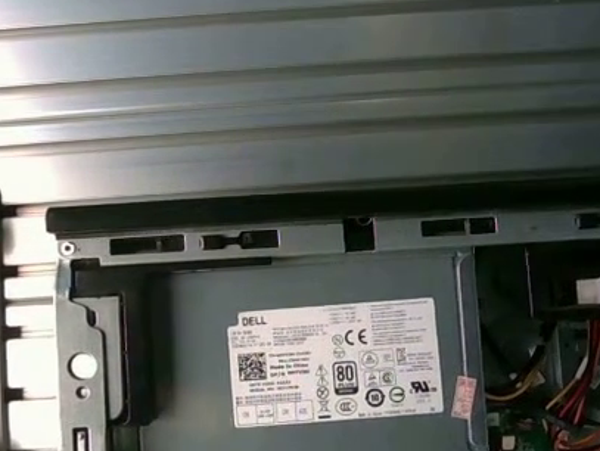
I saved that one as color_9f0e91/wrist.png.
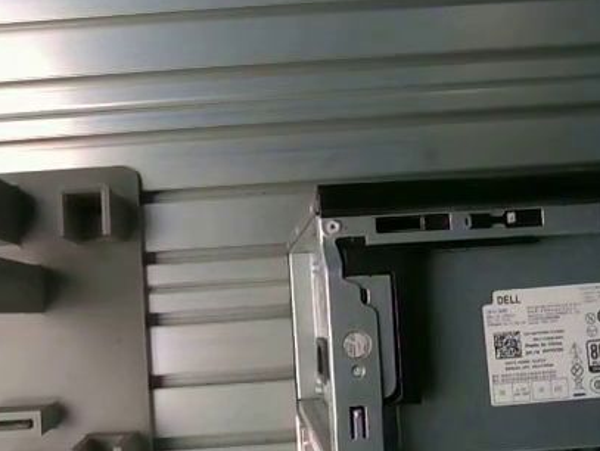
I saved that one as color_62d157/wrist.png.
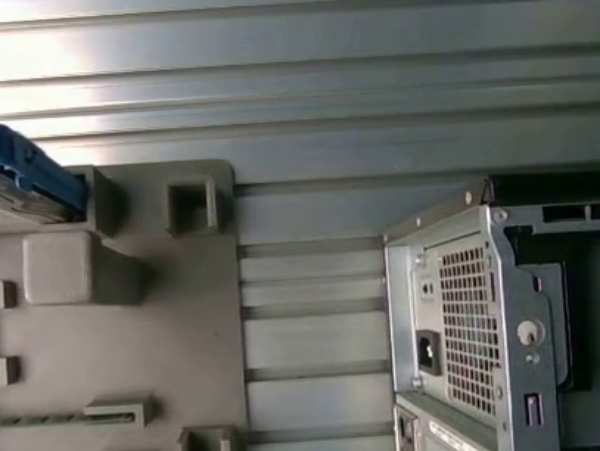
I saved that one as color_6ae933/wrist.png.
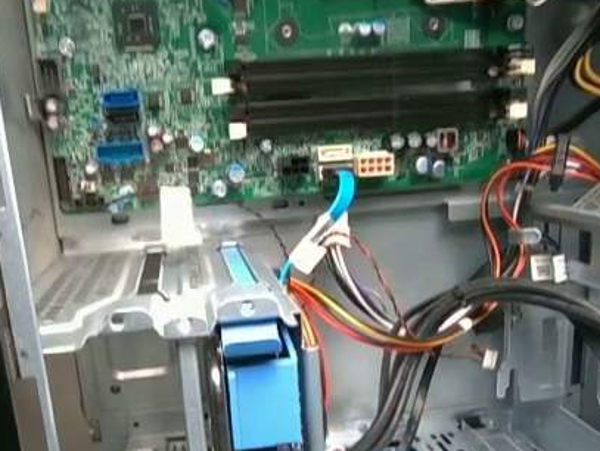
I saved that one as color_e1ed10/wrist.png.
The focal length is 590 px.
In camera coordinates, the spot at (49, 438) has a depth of 15 centimeters.
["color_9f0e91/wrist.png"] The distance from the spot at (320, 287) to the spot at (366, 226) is 3 centimeters.
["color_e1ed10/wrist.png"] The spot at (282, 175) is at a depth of 30 centimeters.
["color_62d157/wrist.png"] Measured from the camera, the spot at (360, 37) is 40 centimeters away.
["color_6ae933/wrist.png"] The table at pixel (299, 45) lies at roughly 40 centimeters from the camera.
